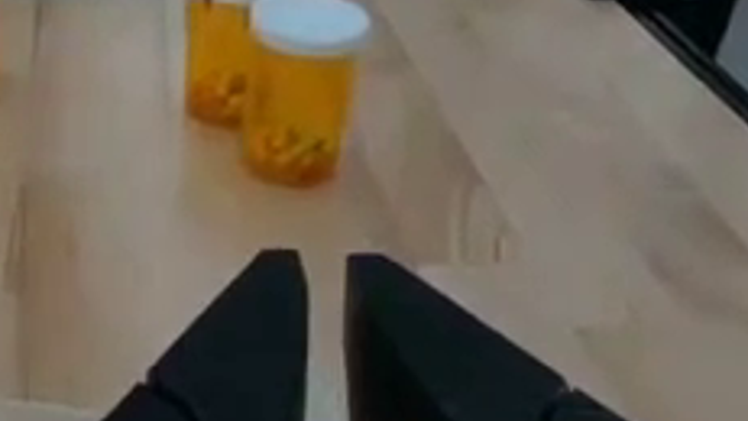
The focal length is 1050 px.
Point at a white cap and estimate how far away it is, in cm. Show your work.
Location: (306, 21)
Edges: (254, 24), (367, 24)
Size in pixels = 367 − 254 = 113 px
Actual size ≈ 4.3 cm
Depth = focal length × actual size / size in pixels = 1050 × 4.3 / 113 = 40.0 cm
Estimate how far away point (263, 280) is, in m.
0.097
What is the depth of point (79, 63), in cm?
49.5
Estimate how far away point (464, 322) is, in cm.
8.7
